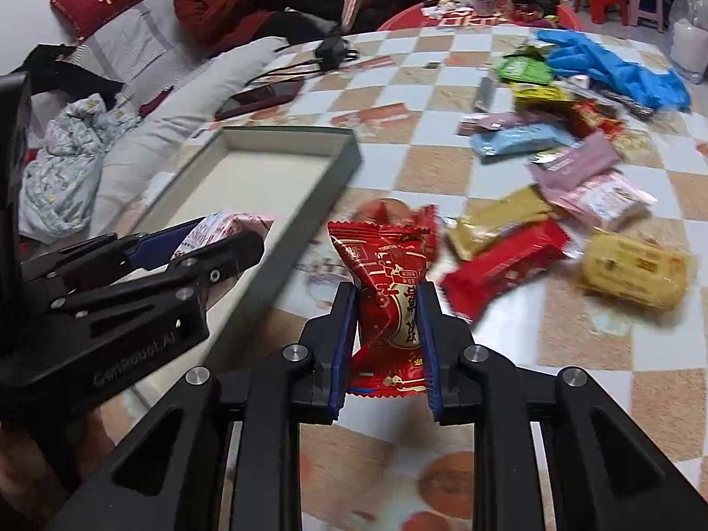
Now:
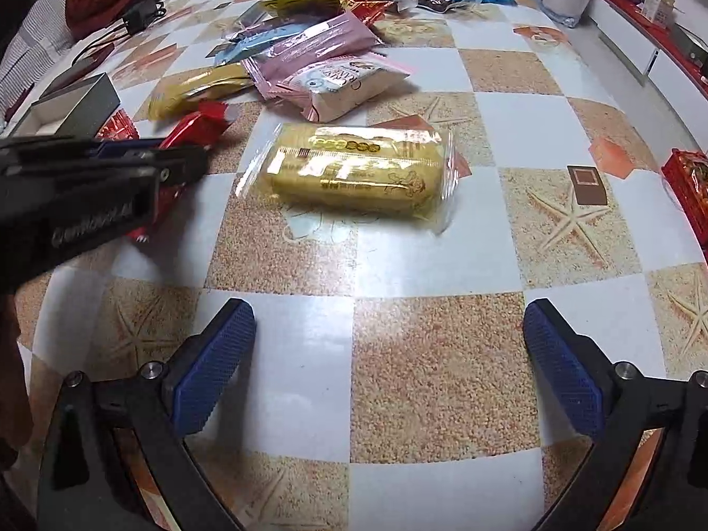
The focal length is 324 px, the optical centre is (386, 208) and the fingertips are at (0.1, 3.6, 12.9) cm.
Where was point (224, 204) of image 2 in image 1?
[541, 299]
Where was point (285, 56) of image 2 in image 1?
[563, 172]
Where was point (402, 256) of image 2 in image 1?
[654, 345]
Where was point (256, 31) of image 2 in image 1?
[510, 123]
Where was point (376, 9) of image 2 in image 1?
[614, 127]
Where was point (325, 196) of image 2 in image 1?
[618, 303]
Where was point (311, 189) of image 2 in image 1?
[611, 294]
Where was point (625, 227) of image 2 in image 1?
out of view
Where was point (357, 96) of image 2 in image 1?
[621, 220]
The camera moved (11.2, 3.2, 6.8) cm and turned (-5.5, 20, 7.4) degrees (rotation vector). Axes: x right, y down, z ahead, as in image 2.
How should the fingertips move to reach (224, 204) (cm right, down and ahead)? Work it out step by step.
In image 1: (541, 299)
Lens distortion: too large to triangulate
Estimated depth ≈ 14.2 cm
Right of the camera ≈ -7.8 cm
Down from the camera ≈ -0.2 cm
From the fingertips = (right, down, depth) - fingertips = (-7.8, -0.2, 14.2) - (0.1, 3.6, 12.9) = (-7.9, -3.8, 1.3) cm
Would the fingertips close on that exact spot? no
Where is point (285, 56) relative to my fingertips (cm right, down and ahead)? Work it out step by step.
In image 1: (563, 172)
Lens distortion: too large to triangulate
Estimated depth ≈ 18.6 cm
Right of the camera ≈ -6.6 cm
Down from the camera ≈ -9.8 cm
From the fingertips = (right, down, depth) - fingertips = (-6.6, -9.8, 18.6) - (0.1, 3.6, 12.9) = (-6.7, -13.4, 5.7) cm
Would the fingertips close on that exact spot? no
